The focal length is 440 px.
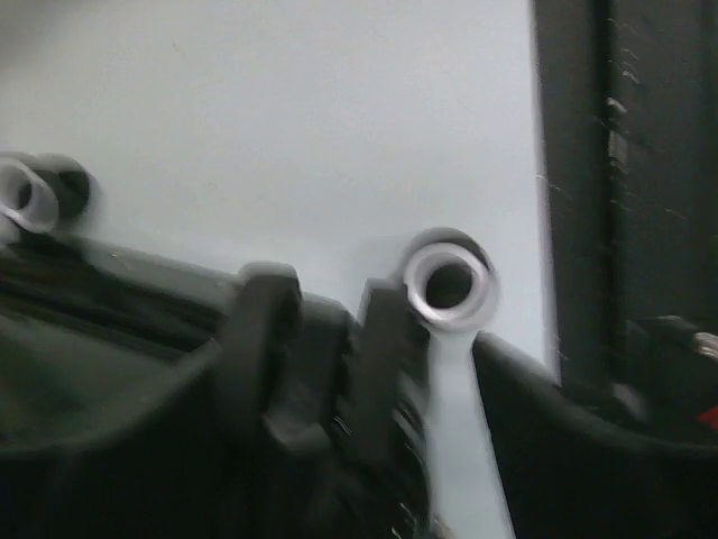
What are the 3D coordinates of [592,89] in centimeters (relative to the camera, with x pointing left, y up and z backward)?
(-14.0, 11.2, -26.4)

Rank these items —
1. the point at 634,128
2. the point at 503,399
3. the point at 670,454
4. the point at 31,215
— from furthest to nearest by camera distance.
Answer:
the point at 31,215 > the point at 634,128 > the point at 503,399 > the point at 670,454

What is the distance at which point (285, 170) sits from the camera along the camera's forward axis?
328mm

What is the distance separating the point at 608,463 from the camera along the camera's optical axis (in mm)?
68

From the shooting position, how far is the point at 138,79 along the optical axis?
1.142 ft

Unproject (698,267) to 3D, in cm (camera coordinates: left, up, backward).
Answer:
(-20.3, 0.3, -26.3)

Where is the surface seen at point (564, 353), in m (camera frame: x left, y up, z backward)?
(-0.138, -0.055, -0.298)

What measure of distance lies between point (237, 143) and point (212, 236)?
0.08m

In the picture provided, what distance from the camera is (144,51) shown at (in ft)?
1.12

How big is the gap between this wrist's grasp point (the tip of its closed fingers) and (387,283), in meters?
0.17

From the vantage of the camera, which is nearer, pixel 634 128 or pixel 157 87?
pixel 634 128

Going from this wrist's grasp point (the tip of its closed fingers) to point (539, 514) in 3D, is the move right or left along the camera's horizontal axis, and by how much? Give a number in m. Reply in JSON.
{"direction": "right", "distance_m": 0.041}

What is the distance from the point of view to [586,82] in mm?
264

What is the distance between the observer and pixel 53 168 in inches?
13.87

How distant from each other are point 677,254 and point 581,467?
0.811ft

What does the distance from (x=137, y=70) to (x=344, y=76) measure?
0.18 metres

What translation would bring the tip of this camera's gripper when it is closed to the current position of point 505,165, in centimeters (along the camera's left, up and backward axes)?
(-9.5, 8.8, -13.6)

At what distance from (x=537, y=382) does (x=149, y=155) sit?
0.36m

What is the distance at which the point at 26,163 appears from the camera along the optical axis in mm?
334

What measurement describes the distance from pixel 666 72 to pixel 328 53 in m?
0.21

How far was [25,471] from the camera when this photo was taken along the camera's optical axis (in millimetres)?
62

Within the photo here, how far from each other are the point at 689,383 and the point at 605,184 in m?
0.13

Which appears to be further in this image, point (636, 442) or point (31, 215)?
point (31, 215)

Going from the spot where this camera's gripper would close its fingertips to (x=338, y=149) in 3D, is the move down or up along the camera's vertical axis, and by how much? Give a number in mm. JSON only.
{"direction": "up", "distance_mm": 106}

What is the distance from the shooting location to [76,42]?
35.8 cm

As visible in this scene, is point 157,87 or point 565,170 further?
point 157,87

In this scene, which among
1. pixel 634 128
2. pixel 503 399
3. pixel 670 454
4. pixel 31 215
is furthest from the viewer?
pixel 31 215
